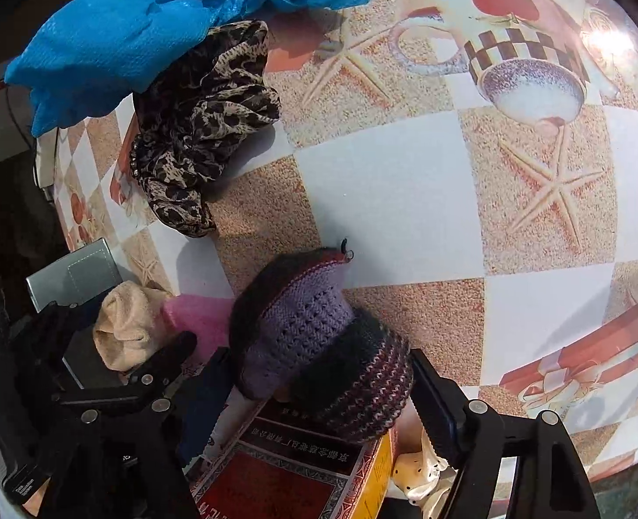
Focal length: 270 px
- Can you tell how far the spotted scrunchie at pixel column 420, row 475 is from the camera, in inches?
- Estimated at 4.4 inches.
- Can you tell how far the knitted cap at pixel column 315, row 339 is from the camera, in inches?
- Estimated at 3.5 inches.
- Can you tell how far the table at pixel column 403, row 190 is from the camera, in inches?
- Estimated at 3.7 inches.
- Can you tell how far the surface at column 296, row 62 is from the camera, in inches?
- Estimated at 3.4 inches.
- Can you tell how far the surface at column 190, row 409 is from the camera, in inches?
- Estimated at 2.7 inches.
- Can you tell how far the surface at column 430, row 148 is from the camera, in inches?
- Estimated at 3.3 inches.
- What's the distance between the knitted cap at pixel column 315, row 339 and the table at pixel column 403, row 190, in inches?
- Estimated: 2.4 inches.
